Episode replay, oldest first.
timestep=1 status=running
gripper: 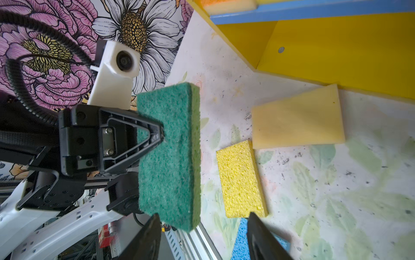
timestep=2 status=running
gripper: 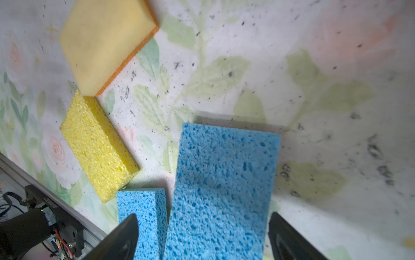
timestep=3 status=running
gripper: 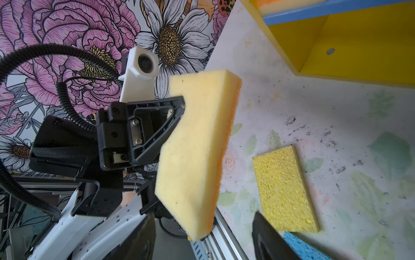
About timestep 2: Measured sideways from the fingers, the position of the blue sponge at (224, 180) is 1.6 cm right.
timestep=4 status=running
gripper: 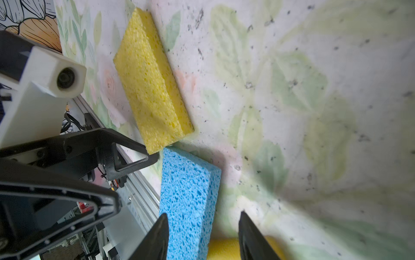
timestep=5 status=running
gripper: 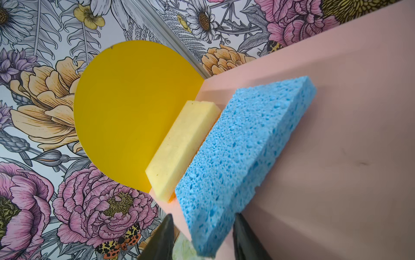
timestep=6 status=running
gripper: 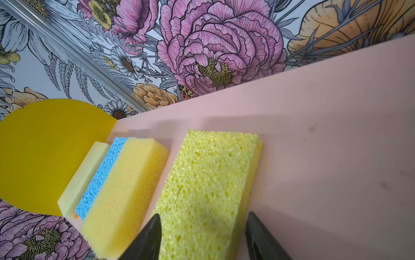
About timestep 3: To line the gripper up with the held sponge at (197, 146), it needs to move 0.3 cm left.
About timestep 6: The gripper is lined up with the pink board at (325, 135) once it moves 8.5 cm right and 4.5 cm up.
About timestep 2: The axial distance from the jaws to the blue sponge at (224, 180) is 1.9 cm.
